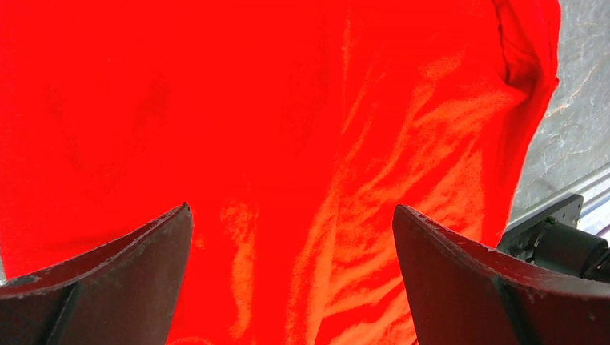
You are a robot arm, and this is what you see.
Now find how far the surface at (244, 137) is from the surface at (463, 284).
1) 143 millimeters
2) 79 millimeters
3) 43 millimeters
4) 260 millimeters
1
From where this photo was taken, how far away is the surface at (477, 288)?
1) 148 millimeters
2) 46 millimeters
3) 82 millimeters
3
Identify whichever of the surface at (458, 262) and the surface at (244, 137) lies farther from the camera.
1) the surface at (244, 137)
2) the surface at (458, 262)
1
The surface at (545, 59) farther than the surface at (463, 284) by?
1) 194 millimeters
2) 419 millimeters
3) 89 millimeters
4) 41 millimeters
1
What is the distance between the surface at (201, 256) and the surface at (235, 316), measured point to point?
1) 24 millimeters
2) 53 millimeters
2
Judge whether the surface at (201, 256) lies more than 400 millimeters away from the camera.
1) No
2) Yes
1
